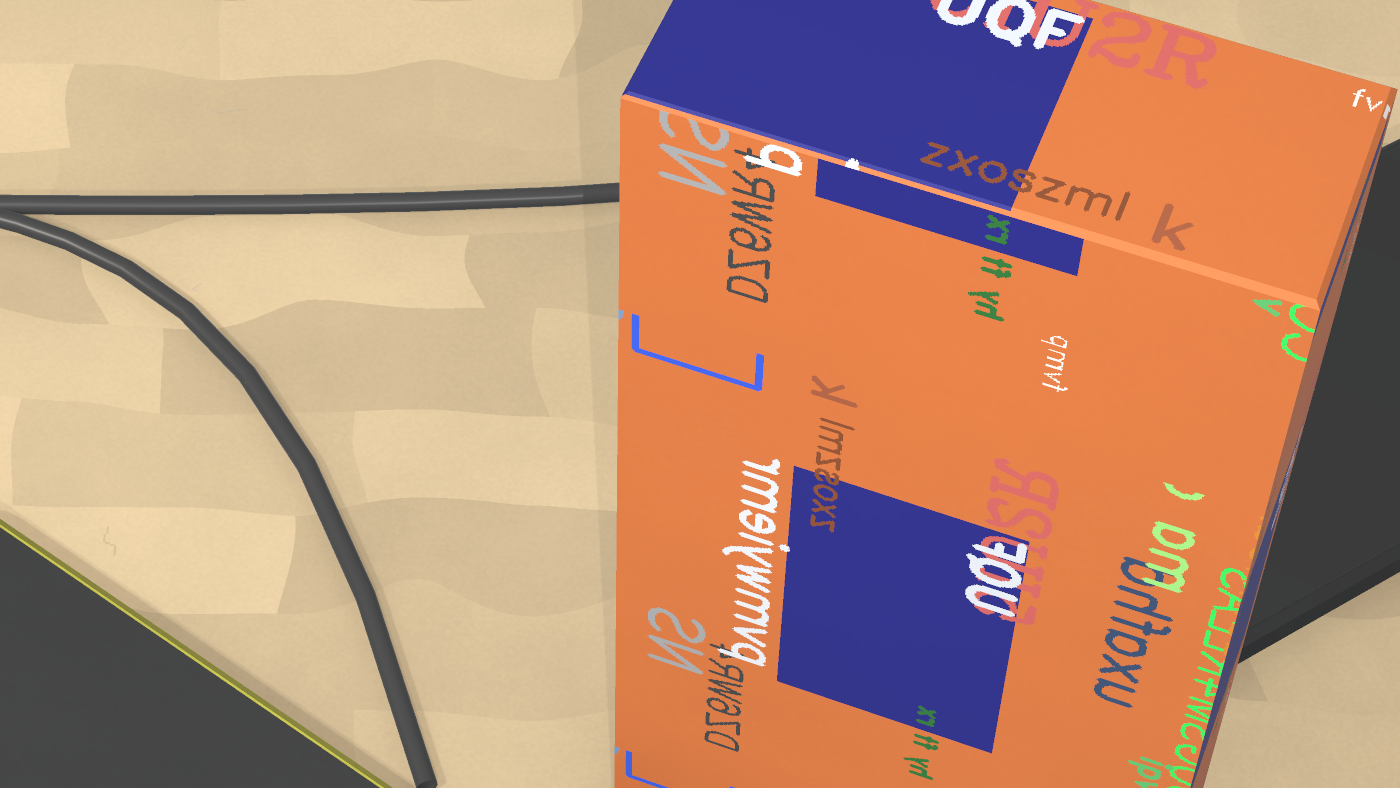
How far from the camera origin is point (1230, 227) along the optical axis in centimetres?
40.1

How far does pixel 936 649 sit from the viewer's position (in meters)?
0.48

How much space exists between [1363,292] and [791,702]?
167 millimetres

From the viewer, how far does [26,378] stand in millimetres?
607

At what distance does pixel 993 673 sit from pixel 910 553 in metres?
0.03

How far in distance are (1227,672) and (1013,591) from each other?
1.63 inches

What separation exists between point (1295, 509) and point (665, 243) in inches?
7.59

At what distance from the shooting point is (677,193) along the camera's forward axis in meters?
0.42

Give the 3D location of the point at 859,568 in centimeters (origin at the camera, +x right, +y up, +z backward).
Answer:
(2.2, -2.4, -47.0)

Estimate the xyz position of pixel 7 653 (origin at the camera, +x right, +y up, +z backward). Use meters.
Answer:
(-0.114, -0.043, -0.563)

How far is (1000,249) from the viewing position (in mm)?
408

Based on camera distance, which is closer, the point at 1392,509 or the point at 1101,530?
the point at 1101,530

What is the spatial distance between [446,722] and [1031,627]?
135 millimetres

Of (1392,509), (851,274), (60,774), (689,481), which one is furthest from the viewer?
(1392,509)

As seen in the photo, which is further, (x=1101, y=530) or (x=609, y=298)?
(x=609, y=298)

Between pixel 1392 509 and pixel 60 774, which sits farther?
pixel 1392 509

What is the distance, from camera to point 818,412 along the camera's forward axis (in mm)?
446

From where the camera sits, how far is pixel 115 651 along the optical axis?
22.18 inches

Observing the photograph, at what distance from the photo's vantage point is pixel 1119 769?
1.589 ft

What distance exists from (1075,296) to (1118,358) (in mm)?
11

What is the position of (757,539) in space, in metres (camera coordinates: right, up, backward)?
(0.008, -0.020, -0.474)

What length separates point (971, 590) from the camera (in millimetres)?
464

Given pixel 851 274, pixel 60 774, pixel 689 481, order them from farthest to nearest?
pixel 60 774 > pixel 689 481 > pixel 851 274
